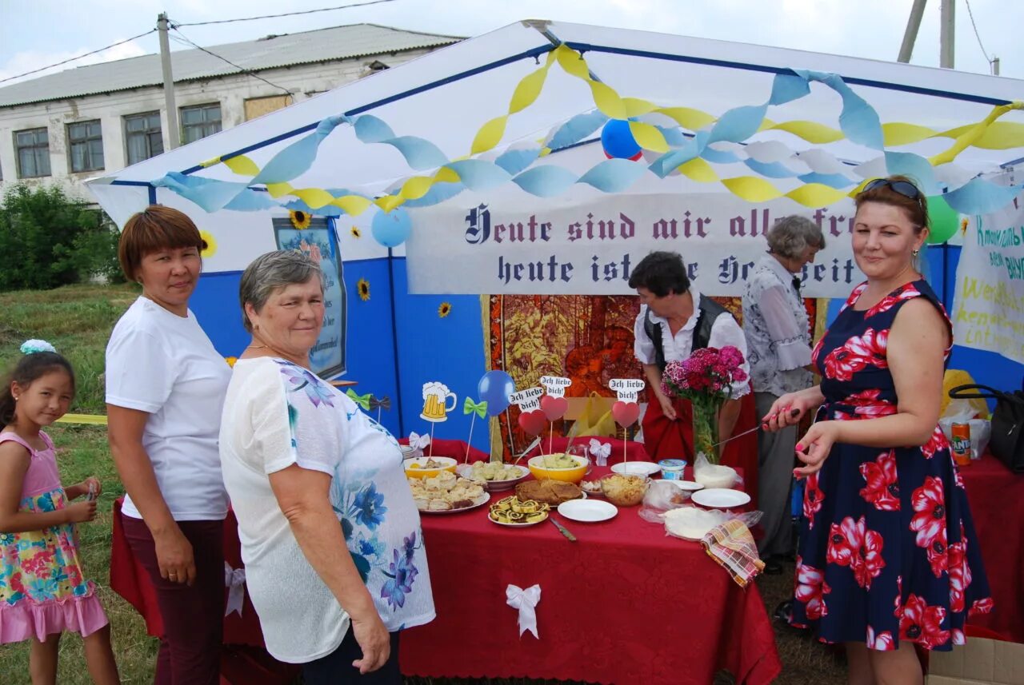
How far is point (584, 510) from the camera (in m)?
2.28
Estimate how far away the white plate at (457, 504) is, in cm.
238.3
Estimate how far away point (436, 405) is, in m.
2.66
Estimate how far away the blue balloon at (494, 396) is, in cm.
296.3
